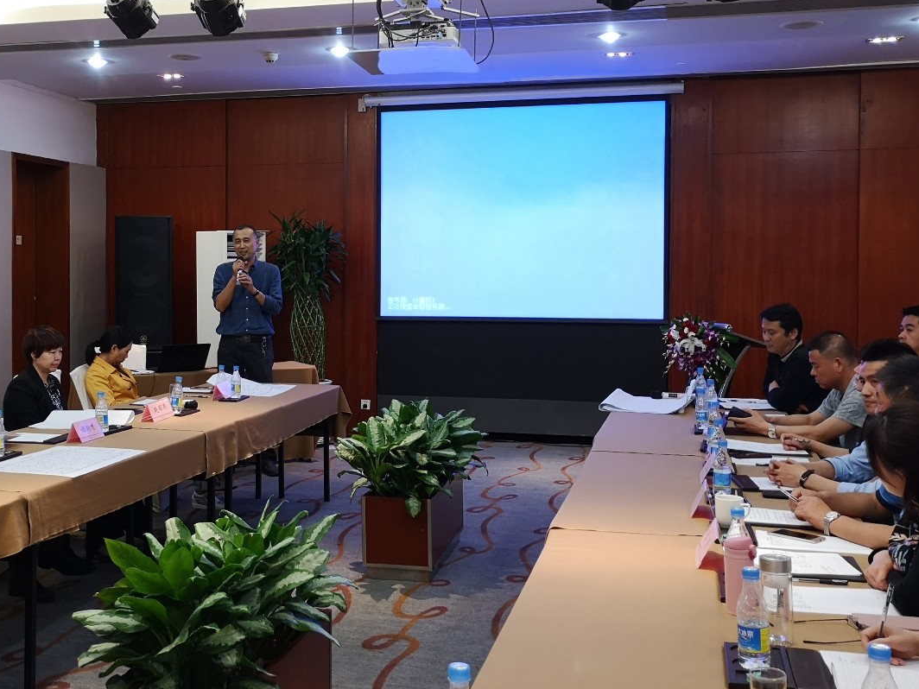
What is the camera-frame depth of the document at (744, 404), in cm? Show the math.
Edges: (720, 403), (770, 405)
Actual size across the line of sight ~ 28.6 cm
Size in the image = sqrt((770 - 720)**2 + (405 - 403)**2) = 50 px
Focal length ~ 1080 px
Distance = focal length * actual size / size in the image = 1080 * 28.6 / 50 = 617.8 cm
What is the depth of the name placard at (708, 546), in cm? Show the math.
Edges: (712, 521), (705, 568)
Actual size across the line of sight ~ 12.2 cm
Size in the image = sqrt((712 - 705)**2 + (568 - 521)**2) = 48 px
Distance = focal length * actual size / size in the image = 1080 * 12.2 / 48 = 274.5 cm
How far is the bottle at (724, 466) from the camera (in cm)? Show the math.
Edges: (722, 439), (722, 492)
Actual size across the line of sight ~ 17.7 cm
Size in the image = 492 - 439 = 53 px
Distance = focal length * actual size / size in the image = 1080 * 17.7 / 53 = 360.7 cm
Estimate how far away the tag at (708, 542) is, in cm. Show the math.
Edges: (716, 520), (715, 570)
Actual size across the line of sight ~ 13.0 cm
Size in the image = sqrt((716 - 715)**2 + (570 - 520)**2) = 50 px
Distance = focal length * actual size / size in the image = 1080 * 13.0 / 50 = 280.8 cm
